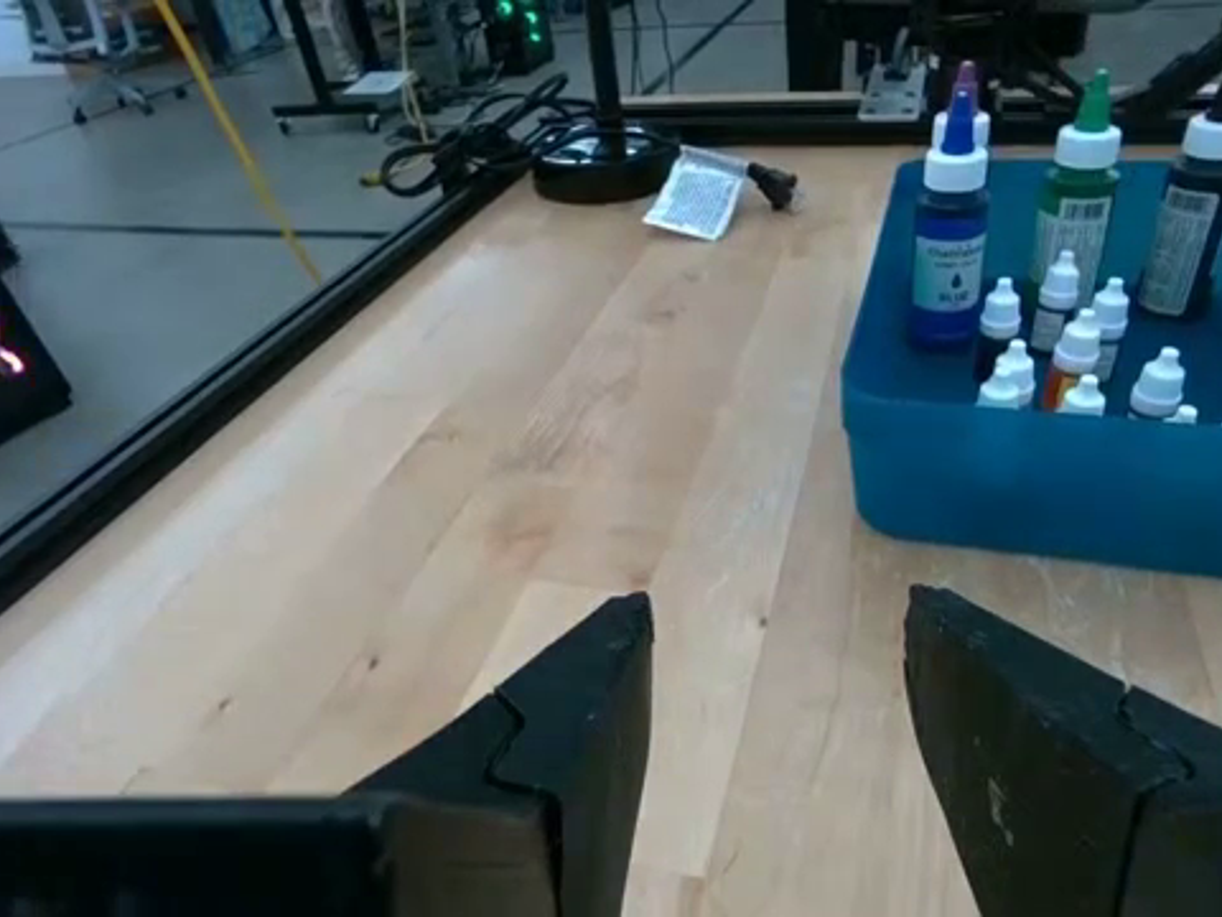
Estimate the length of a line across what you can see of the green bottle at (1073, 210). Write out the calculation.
Physical size ≈ 3.2 cm
Edges: (1040, 205), (1108, 216)
Size in the image = √((1108 - 1040)² + (216 - 205)²) = 69 px
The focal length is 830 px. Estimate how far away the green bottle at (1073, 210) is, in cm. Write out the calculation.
Depth = focal length × physical size / size in the image = 830 × 3.2 / 69 = 38.5 cm
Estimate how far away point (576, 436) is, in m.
0.41
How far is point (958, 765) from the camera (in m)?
0.09
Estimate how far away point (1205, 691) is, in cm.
26.7
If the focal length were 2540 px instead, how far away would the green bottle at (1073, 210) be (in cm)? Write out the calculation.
Depth = focal length × physical size / size in the image = 2540 × 3.2 / 69 = 117.8 cm
